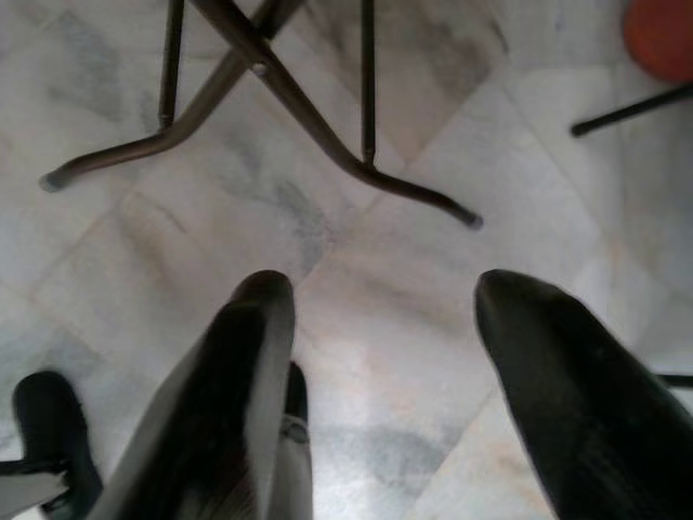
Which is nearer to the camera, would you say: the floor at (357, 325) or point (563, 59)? floor at (357, 325)
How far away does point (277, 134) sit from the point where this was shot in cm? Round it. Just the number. 68
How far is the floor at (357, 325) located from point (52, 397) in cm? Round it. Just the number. 41
